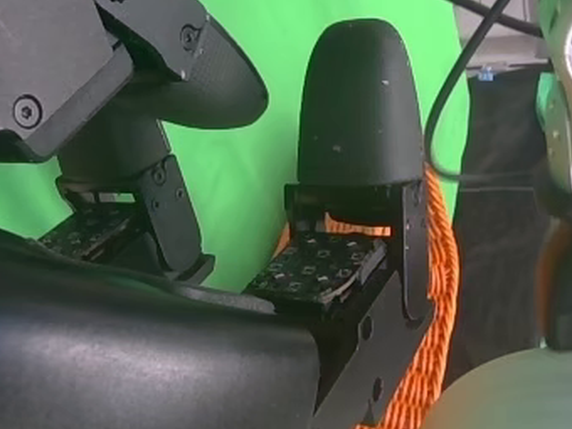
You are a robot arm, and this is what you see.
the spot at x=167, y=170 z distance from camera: 17.2 centimetres
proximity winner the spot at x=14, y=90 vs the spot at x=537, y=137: the spot at x=14, y=90
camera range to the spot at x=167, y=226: 17.3 centimetres
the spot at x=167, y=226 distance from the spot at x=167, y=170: 1.5 centimetres
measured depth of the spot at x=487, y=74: 128.3 centimetres
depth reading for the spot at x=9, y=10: 9.7 centimetres
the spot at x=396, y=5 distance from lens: 62.4 centimetres
